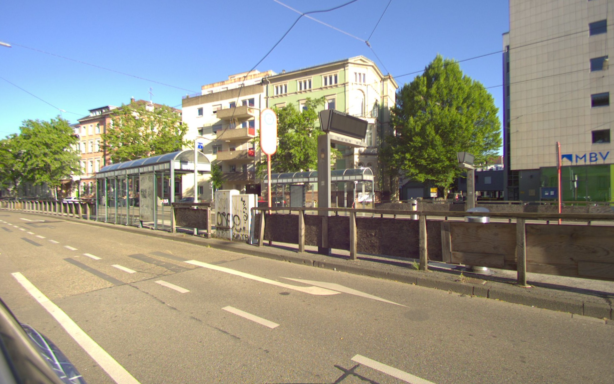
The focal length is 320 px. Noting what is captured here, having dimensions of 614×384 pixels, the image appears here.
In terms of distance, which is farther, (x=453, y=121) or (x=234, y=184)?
(x=234, y=184)

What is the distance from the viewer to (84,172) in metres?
56.1

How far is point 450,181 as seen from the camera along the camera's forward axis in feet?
110

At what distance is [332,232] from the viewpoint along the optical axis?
271 inches

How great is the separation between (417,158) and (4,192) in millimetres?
93906

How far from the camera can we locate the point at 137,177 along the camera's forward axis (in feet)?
51.8

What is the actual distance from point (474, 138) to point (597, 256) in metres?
29.7

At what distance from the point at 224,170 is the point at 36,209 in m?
21.1

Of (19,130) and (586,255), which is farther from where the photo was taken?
(19,130)

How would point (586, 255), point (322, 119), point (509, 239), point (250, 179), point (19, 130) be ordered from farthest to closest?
1. point (19, 130)
2. point (250, 179)
3. point (322, 119)
4. point (509, 239)
5. point (586, 255)

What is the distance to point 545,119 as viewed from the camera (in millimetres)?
31907

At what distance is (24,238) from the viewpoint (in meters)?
11.6

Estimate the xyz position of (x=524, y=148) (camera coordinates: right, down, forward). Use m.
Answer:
(23.03, -4.22, 32.99)

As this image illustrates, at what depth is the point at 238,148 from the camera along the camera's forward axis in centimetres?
4270

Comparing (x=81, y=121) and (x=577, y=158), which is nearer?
(x=577, y=158)

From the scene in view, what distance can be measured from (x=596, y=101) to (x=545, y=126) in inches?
271

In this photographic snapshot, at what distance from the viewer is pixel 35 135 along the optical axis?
5357 centimetres

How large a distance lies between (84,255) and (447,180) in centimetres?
3255

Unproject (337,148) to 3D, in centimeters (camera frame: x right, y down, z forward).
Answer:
(402, -473, 3615)

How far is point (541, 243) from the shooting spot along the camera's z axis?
447 cm

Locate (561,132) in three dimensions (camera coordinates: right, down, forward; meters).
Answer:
(25.21, -5.55, 31.07)

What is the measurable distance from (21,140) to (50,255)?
57.9m

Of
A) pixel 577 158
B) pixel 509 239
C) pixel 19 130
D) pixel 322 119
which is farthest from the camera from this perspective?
pixel 19 130
